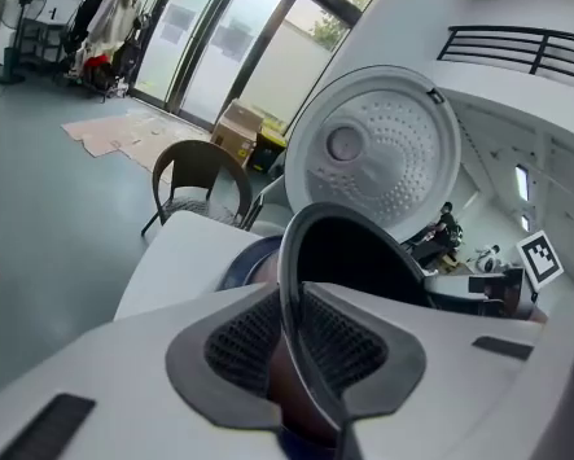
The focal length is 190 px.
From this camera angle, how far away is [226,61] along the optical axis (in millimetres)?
2090

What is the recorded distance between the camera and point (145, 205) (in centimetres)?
133.3

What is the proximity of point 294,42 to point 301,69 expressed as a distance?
420 millimetres

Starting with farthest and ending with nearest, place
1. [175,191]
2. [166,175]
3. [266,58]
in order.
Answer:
[266,58] > [166,175] > [175,191]

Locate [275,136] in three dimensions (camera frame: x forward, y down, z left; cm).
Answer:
(256.6, -131.2, 17.1)

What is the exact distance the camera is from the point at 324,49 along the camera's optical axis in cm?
211.8

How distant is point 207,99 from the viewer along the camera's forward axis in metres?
2.429

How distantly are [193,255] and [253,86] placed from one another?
2949 mm

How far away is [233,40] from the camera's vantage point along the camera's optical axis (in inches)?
74.72

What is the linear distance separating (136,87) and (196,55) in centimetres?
110.5

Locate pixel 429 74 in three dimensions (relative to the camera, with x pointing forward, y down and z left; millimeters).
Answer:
(1928, -2180, -2147)

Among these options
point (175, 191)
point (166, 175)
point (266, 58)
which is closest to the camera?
point (175, 191)

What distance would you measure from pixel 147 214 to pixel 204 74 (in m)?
2.301

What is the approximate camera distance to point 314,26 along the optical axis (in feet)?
6.135

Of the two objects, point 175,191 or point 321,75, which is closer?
point 175,191

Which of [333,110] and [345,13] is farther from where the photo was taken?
[345,13]

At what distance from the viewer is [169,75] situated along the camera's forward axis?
2.072 m

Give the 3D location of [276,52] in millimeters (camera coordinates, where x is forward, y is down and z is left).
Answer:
(2094, -2502, 161)

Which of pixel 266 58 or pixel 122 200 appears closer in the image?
pixel 122 200

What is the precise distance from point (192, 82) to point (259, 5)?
149.3cm

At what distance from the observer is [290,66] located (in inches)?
89.07

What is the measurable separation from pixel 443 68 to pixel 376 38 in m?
1.085

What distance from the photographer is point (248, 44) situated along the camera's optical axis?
1.966 m
